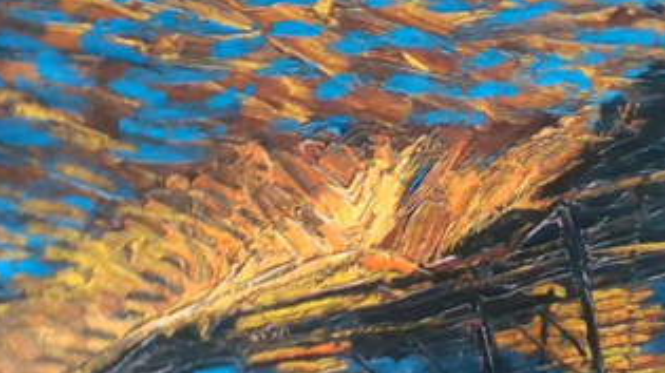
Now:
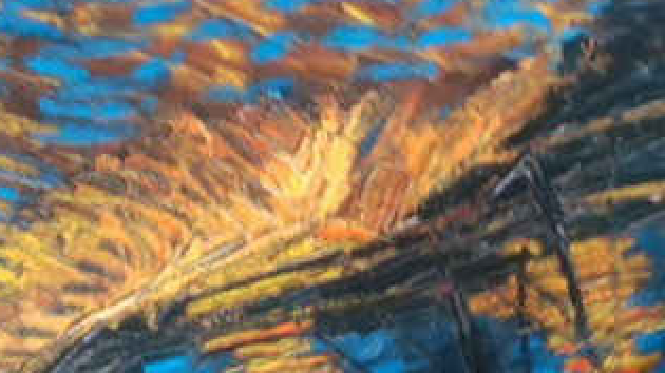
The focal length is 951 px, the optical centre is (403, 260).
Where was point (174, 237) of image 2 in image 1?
[231, 255]
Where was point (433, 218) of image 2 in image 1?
[470, 255]
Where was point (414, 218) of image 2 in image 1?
[452, 254]
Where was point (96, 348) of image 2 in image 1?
[151, 353]
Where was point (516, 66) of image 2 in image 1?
[557, 122]
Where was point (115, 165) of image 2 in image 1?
[183, 185]
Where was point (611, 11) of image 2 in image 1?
[648, 78]
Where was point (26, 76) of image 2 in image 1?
[109, 96]
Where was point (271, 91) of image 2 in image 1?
[330, 127]
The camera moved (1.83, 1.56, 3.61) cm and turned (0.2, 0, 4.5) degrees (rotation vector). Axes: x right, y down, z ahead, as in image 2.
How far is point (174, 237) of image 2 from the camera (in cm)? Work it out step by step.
In image 1: (231, 255)
Lens distortion: small
With the camera's turn undone = (231, 255) rotated by (-0.2, 0, -4.5) degrees = (231, 272)
Parallax in x = 231 - 174 = 57 px
Pixels from centre = 231 - 403 = -172 px
Depth = (focal length * move right - pixels from centre * move ahead) / parallax = (951 * 1.83 - (-172) * 3.61) / 57 = (1740.33 - (-620.92)) / 57 = 2361.25 / 57 = 41.4 cm
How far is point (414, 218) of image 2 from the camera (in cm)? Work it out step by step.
In image 1: (452, 254)
Lens distortion: small
With the camera's turn undone = (452, 254) rotated by (-0.2, 0, -4.5) degrees = (452, 253)
Parallax in x = 452 - 414 = 38 px
Pixels from centre = 452 - 403 = 49 px
Depth = (focal length * move right - pixels from centre * move ahead) / parallax = (951 * 1.83 - 49 * 3.61) / 38 = (1740.33 - 176.89) / 38 = 1563.44 / 38 = 41.1 cm
